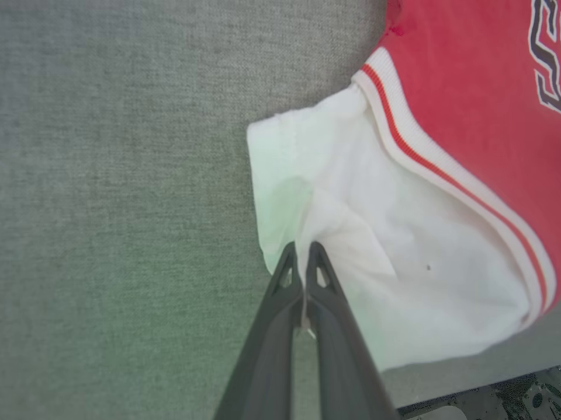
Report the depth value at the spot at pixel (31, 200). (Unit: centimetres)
11.0 centimetres
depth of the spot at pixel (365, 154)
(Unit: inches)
4.7 inches
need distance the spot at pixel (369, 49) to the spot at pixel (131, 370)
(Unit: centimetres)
17.1 centimetres
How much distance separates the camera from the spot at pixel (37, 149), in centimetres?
10.9 centimetres
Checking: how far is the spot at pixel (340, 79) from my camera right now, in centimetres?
12.0 centimetres
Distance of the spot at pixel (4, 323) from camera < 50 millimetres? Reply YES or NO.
NO
